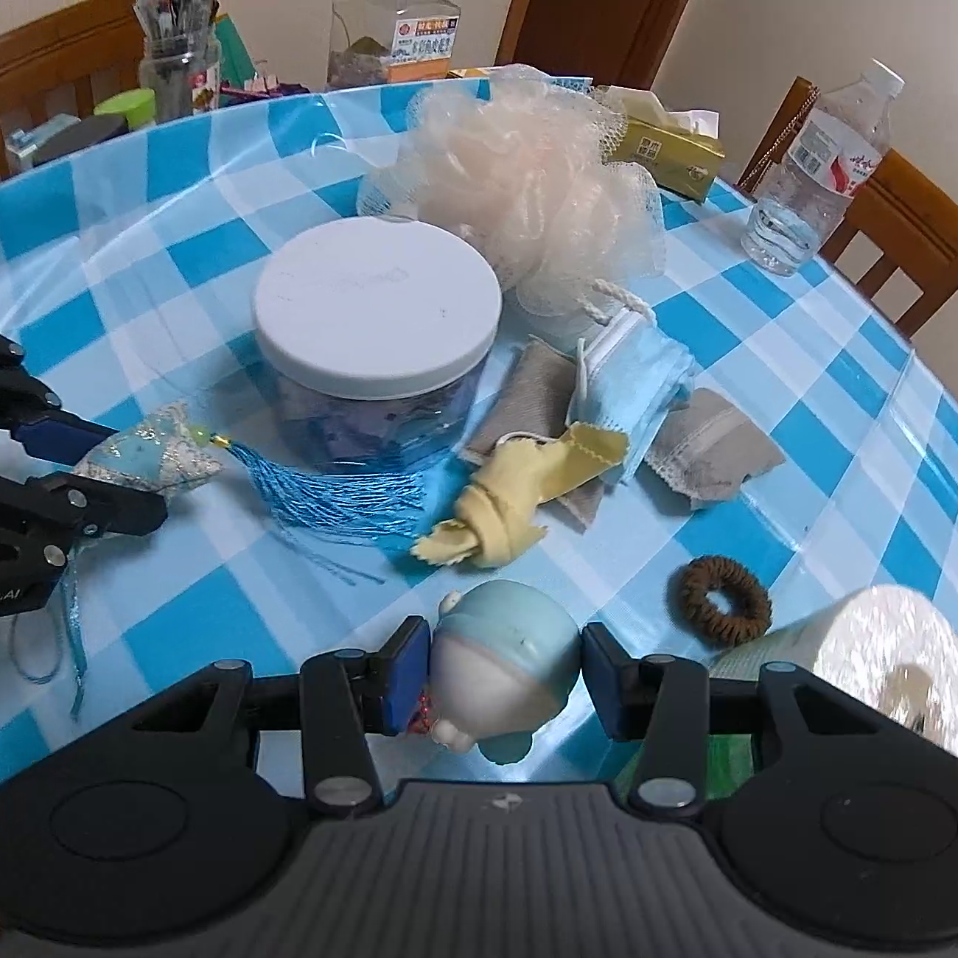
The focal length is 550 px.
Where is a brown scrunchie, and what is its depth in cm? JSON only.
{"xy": [723, 595], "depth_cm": 24.5}
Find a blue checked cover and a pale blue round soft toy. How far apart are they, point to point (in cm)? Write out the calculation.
Blue checked cover: pixel (784, 310), depth ≈ 38.5 cm
Pale blue round soft toy: pixel (504, 656), depth ≈ 12.9 cm
Offset across the image ≈ 29.8 cm
Depth offset = 38.5 - 12.9 = 25.6 cm
Total distance = √(offset across the image² + depth offset²) = √(29.8² + 25.6²) = 39.3 cm
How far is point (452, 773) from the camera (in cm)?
18.6
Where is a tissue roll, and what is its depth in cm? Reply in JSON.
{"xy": [894, 664], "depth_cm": 13.4}
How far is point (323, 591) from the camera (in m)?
0.207
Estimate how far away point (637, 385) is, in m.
0.231
